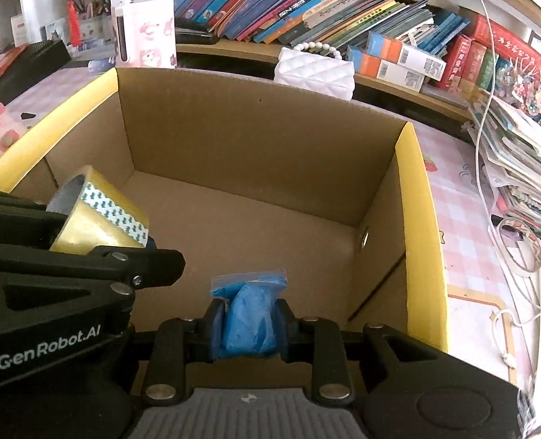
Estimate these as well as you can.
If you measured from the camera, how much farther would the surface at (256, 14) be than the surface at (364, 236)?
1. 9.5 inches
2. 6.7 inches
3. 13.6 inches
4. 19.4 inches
1
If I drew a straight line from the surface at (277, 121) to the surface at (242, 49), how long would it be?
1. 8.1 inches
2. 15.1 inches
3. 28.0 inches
2
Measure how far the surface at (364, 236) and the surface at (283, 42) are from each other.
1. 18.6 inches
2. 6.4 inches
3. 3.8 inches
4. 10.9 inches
1
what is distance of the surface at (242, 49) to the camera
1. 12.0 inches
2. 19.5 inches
2
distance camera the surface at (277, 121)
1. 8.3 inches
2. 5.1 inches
1
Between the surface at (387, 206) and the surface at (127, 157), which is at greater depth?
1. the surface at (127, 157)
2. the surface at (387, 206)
1
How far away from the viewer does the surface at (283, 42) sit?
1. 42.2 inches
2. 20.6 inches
2
